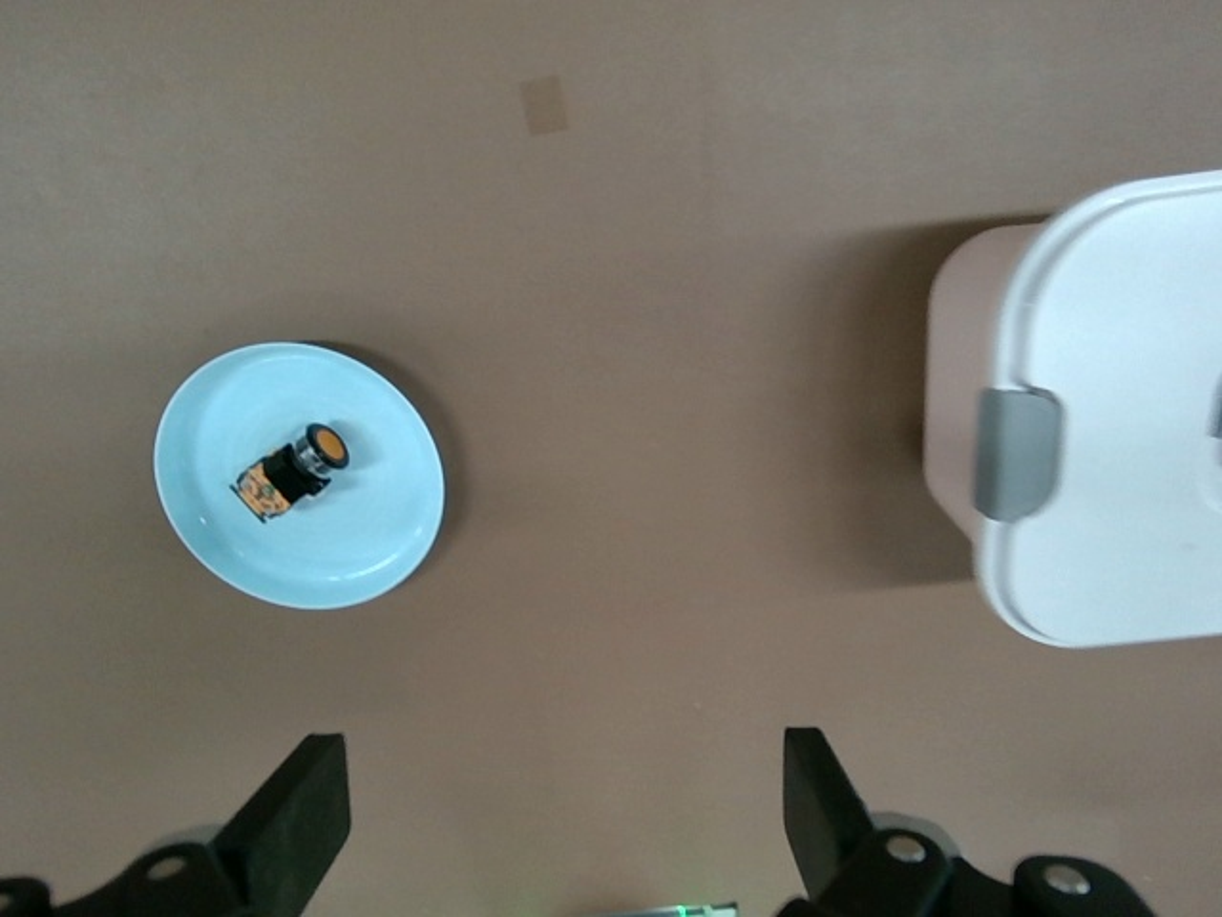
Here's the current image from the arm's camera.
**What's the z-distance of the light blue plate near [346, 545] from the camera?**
Somewhere near 0.513 meters.

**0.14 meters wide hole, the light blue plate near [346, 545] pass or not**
nope

